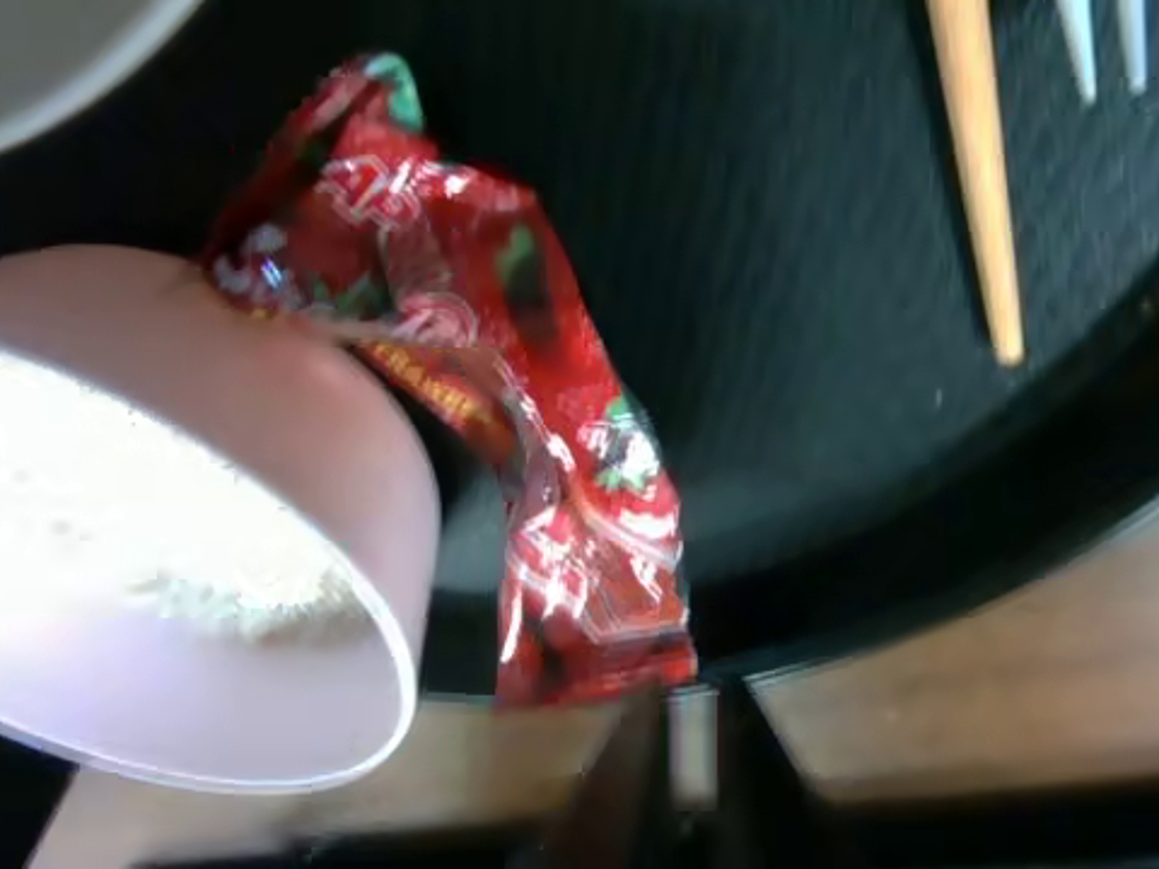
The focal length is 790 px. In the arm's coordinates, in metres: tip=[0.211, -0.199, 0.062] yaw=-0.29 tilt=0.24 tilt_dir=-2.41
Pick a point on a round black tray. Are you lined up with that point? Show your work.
Round black tray: at (894, 413)
Spot straight below the gripper: (741, 394)
Gap right in the picture ≈ 0.029 m
Gap up in the picture ≈ -0.002 m
Picture right, in the arm's axes = (cos(yaw), sin(yaw)) = (cos(-0.29), sin(-0.29)) = (0.958, -0.286)
Picture up, in the arm's axes = (-sin(yaw), cos(yaw)) = (0.286, 0.958)
Move = gap right × picture right + gap up × picture up = 0.029 × (0.958, -0.286) + (-0.002) × (0.286, 0.958) = (0.027, -0.010) m
New position = tip + move = (0.211, -0.199) + (0.027, -0.010) = (0.238, -0.209) m
Length of the move = √(0.027² + (-0.010)²) = 0.029 m
Lined up (within 0.02 m)? 0.029 ≥ 0.02, so no
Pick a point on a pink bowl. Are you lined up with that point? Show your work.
Pink bowl: at (293, 498)
Spot straight below the gripper: (741, 394)
Gap right in the picture ≈ -0.060 m
Gap up in the picture ≈ 0.009 m (measured in the arm's xy plane; from this camera angle, the point appears below the landing spot)
Picture right, in the arm's axes = (cos(yaw), sin(yaw)) = (cos(-0.29), sin(-0.29)) = (0.958, -0.286)
Picture up, in the arm's axes = (-sin(yaw), cos(yaw)) = (0.286, 0.958)
Move = gap right × picture right + gap up × picture up = -0.060 × (0.958, -0.286) + 0.009 × (0.286, 0.958) = (-0.055, 0.026) m
New position = tip + move = (0.211, -0.199) + (-0.055, 0.026) = (0.156, -0.173) m
Length of the move = √((-0.055)² + 0.026²) = 0.061 m
Lined up (within 0.02 m)? 0.061 ≥ 0.02, so no
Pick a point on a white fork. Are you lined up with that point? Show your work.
White fork: at (1126, 37)
Spot straight below the gripper: (741, 394)
Gap right in the picture ≈ 0.048 m
Gap up in the picture ≈ 0.064 m
Picture right, in the arm's axes = (cos(yaw), sin(yaw)) = (cos(-0.29), sin(-0.29)) = (0.958, -0.286)
Picture up, in the arm's axes = (-sin(yaw), cos(yaw)) = (0.286, 0.958)
Move = gap right × picture right + gap up × picture up = 0.048 × (0.958, -0.286) + 0.064 × (0.286, 0.958) = (0.064, 0.048) m
New position = tip + move = (0.211, -0.199) + (0.064, 0.048) = (0.275, -0.151) m
Length of the move = √(0.064² + 0.048²) = 0.080 m
Lined up (within 0.02 m)? 0.080 ≥ 0.02, so no
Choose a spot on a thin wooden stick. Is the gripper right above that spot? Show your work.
Thin wooden stick: at (974, 167)
Spot straight below the gripper: (741, 394)
Gap right in the picture ≈ 0.032 m
Gap up in the picture ≈ 0.046 m
Picture right, in the arm's axes = (cos(yaw), sin(yaw)) = (cos(-0.29), sin(-0.29)) = (0.958, -0.286)
Picture up, in the arm's axes = (-sin(yaw), cos(yaw)) = (0.286, 0.958)
Move = gap right × picture right + gap up × picture up = 0.032 × (0.958, -0.286) + 0.046 × (0.286, 0.958) = (0.044, 0.035) m
New position = tip + move = (0.211, -0.199) + (0.044, 0.035) = (0.255, -0.164) m
Length of the move = √(0.044² + 0.035²) = 0.056 m
Lined up (within 0.02 m)? 0.056 ≥ 0.02, so no
